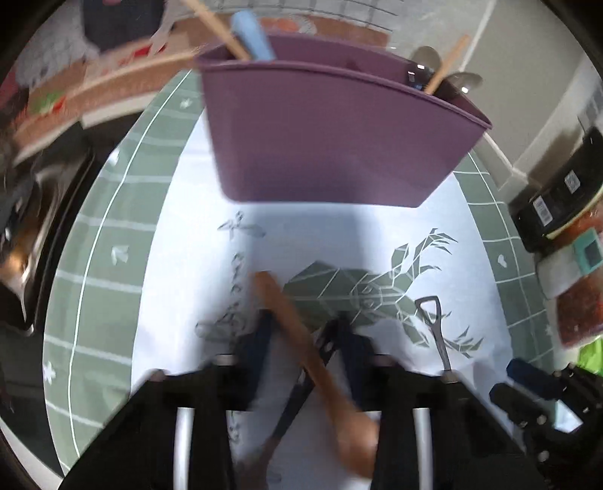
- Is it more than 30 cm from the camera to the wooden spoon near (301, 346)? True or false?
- False.
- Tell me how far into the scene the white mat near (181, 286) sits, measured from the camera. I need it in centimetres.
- Close to 12.9 cm.
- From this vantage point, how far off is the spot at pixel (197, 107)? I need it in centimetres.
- It's 20.7 cm away.
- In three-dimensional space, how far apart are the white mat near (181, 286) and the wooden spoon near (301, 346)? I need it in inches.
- Looks like 3.2 in.
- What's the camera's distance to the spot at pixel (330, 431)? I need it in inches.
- I'd estimate 4.1 in.
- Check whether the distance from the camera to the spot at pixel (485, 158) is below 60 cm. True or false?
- True.
